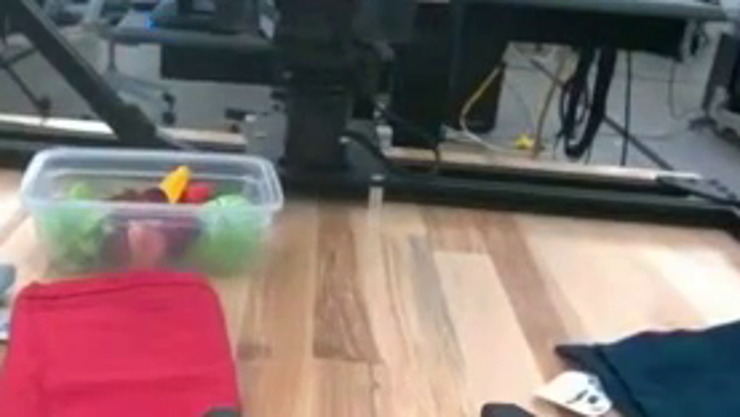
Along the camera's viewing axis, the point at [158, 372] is 16.9 in out.
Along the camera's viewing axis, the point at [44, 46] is 27.6 in out.
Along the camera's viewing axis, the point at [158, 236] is 21.6 in out.
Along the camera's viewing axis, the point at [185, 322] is 18.9 in out.
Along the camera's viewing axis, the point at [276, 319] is 20.6 in out.
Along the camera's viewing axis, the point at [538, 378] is 19.5 in out.
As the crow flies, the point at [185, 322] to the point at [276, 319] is 2.5 in.
